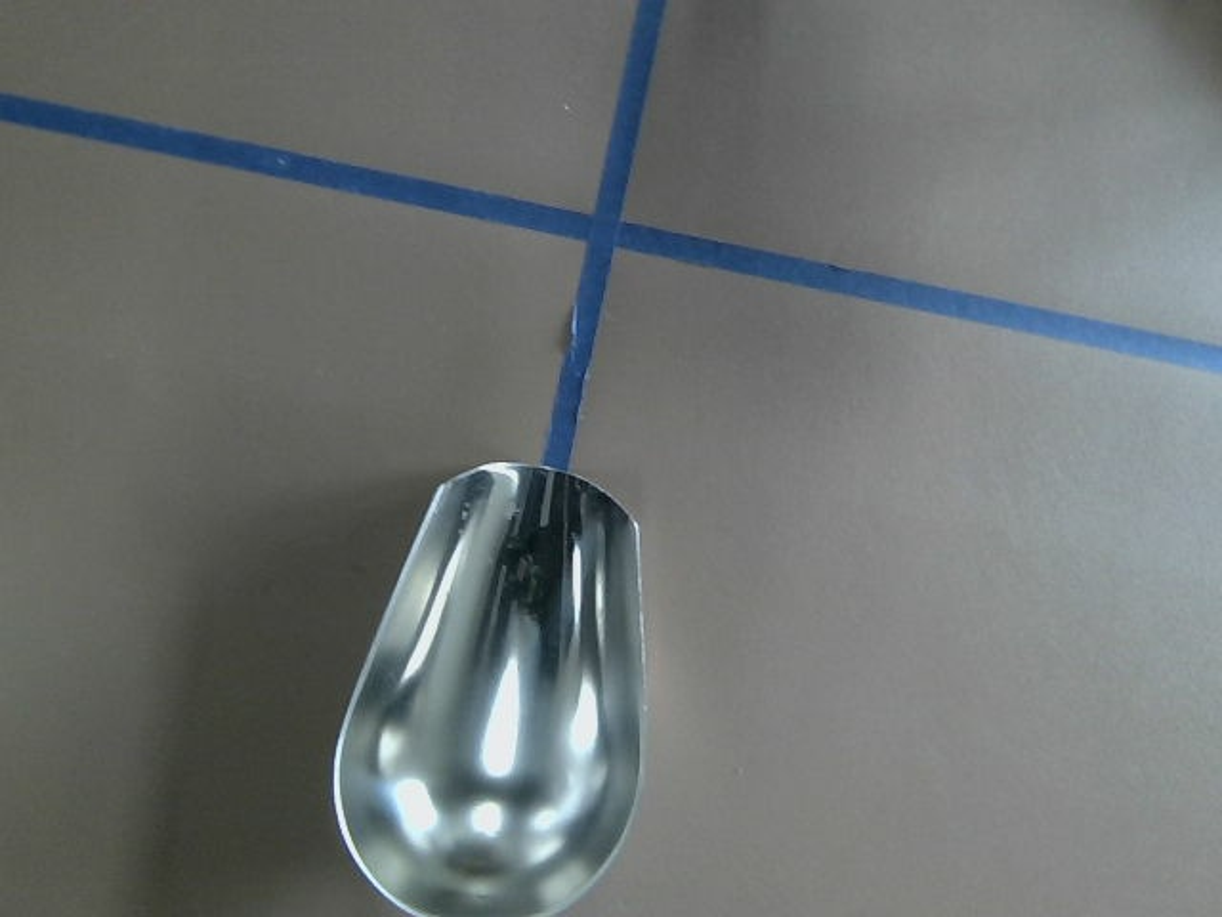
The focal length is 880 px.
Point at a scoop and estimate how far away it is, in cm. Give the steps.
Position in the image: (489, 749)
Edge pixels: (356, 690), (642, 690)
Span in pixels = 642 − 356 = 286 px
Actual span ≈ 9.5 cm
Depth = focal length × actual span / span in pixels = 880 × 9.5 / 286 = 29.2 cm
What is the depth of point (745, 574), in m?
0.331
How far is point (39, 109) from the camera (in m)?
0.315
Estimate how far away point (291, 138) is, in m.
0.320
